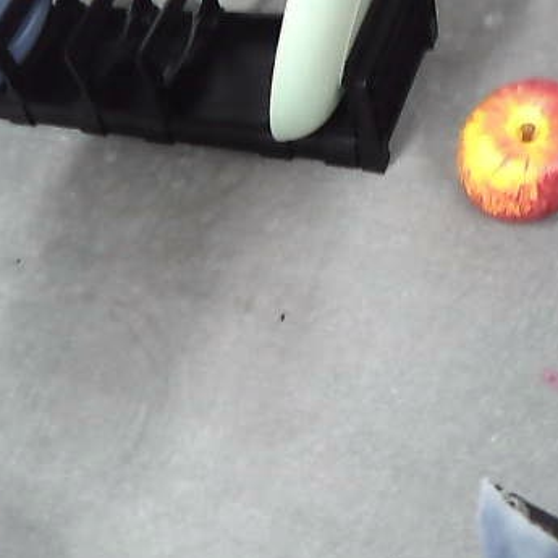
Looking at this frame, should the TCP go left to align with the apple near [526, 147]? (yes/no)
no

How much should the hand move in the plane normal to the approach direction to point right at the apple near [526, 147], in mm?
Move the gripper 146 mm to the right and 37 mm up.

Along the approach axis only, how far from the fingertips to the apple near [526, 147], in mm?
Around 279 mm to go.

